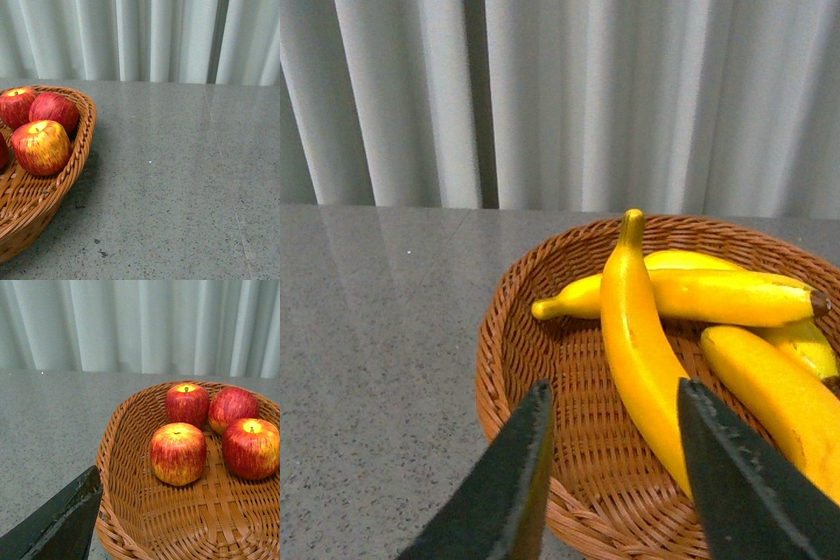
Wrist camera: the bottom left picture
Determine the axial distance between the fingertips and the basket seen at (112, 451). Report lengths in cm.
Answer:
12.8 centimetres.
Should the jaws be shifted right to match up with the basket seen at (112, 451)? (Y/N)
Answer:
N.
